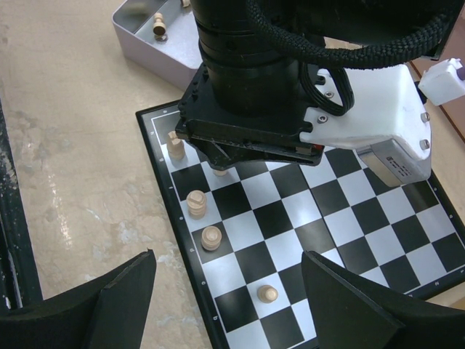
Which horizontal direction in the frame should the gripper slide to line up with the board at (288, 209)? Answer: Right.
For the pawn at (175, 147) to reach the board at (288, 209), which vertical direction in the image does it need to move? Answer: Down.
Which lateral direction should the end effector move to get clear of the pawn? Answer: Right.
